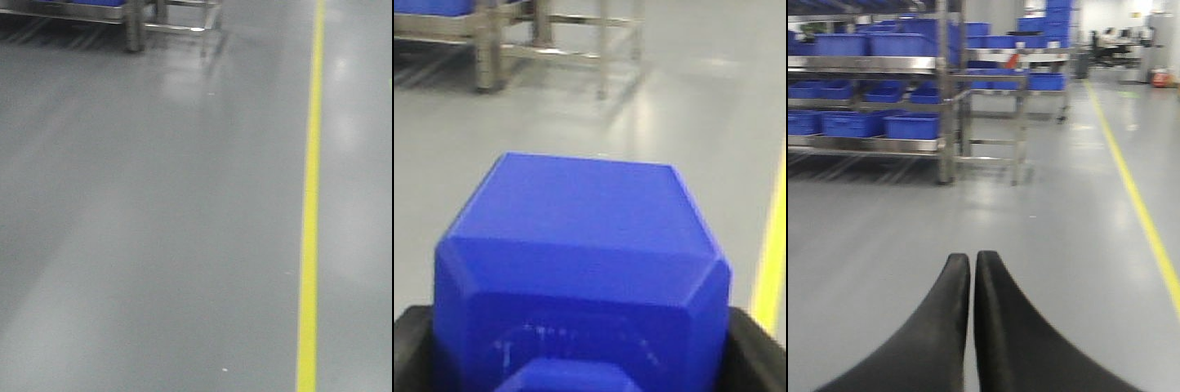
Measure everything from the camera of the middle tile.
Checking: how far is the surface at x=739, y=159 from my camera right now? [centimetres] 242.8 centimetres from the camera.
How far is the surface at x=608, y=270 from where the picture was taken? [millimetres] 106 millimetres from the camera.
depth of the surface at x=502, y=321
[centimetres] It's 10.1 centimetres away.
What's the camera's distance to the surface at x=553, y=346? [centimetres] It's roughly 10.1 centimetres from the lens.
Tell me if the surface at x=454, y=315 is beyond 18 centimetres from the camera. no
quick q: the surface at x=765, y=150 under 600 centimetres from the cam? yes
